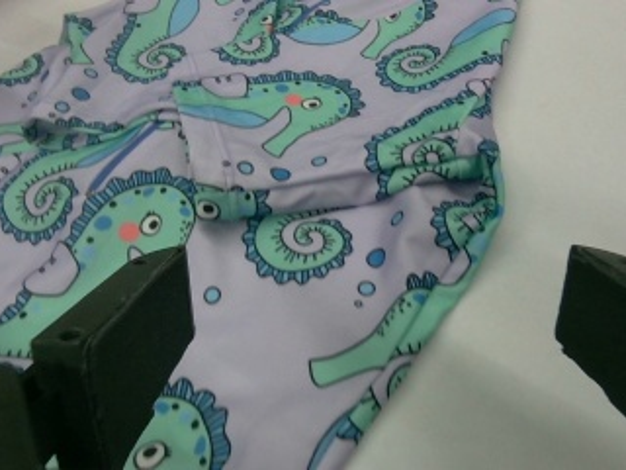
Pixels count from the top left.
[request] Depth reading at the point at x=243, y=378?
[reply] About 13.7 cm
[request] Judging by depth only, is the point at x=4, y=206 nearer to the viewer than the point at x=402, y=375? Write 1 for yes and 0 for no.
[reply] 0
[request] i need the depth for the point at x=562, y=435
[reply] About 11.2 cm
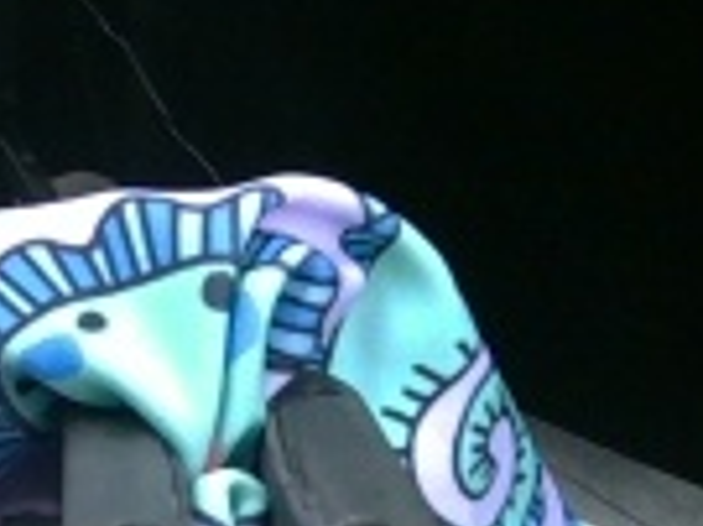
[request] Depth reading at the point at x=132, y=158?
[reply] About 136.3 cm
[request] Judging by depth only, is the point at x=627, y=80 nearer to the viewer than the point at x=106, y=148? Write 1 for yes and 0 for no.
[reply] 1
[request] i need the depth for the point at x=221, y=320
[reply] About 10.3 cm
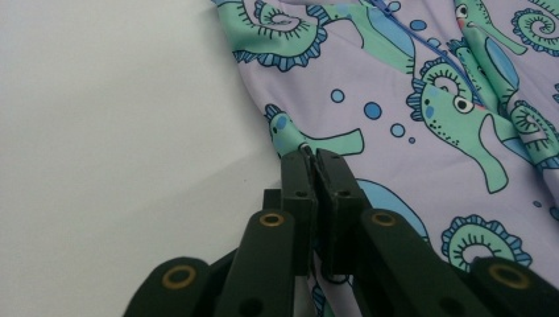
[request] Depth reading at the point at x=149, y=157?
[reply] About 11.1 cm
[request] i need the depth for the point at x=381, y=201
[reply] About 9.4 cm
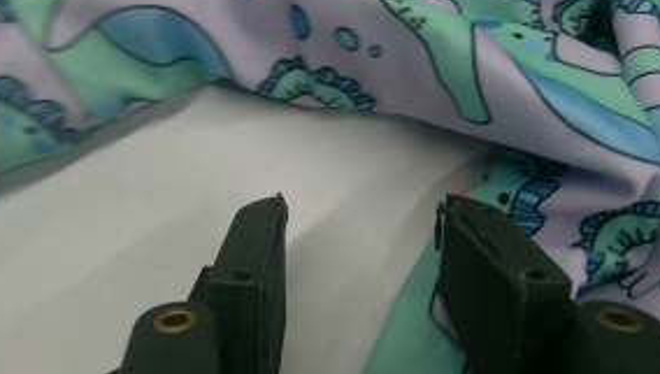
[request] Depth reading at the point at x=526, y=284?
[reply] About 6.8 cm
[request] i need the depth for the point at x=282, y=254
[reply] About 9.1 cm
